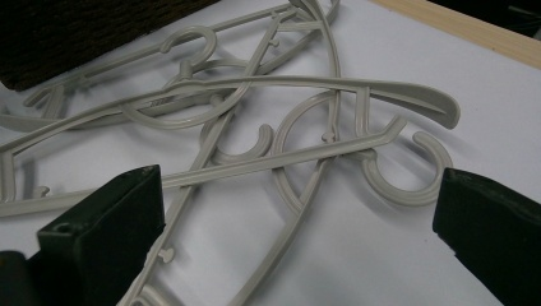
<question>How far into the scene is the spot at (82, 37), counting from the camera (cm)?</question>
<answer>about 31.3 cm</answer>
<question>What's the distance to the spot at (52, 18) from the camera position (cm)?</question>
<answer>about 28.6 cm</answer>
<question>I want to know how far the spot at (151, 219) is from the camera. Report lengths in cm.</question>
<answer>about 7.9 cm</answer>
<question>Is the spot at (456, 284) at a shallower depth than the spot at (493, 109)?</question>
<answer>yes</answer>
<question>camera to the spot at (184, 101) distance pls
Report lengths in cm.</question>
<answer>about 27.5 cm</answer>
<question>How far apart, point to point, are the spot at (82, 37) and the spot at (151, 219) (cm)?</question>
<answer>about 33.1 cm</answer>
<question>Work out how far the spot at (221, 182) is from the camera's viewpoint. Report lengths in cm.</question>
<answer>about 22.9 cm</answer>
